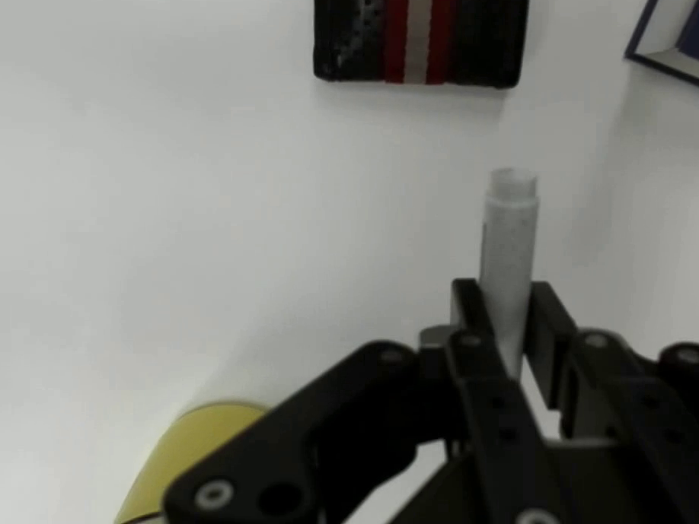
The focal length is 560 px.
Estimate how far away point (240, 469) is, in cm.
8.8
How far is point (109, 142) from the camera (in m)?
0.26
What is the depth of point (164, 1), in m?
0.24
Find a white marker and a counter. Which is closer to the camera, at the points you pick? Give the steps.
White marker: pixel (509, 238), depth ≈ 15.4 cm
Counter: pixel (104, 166), depth ≈ 25.8 cm
Depths: 15.4 < 25.8
Answer: white marker
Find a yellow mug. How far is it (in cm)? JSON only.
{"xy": [189, 440], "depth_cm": 27.4}
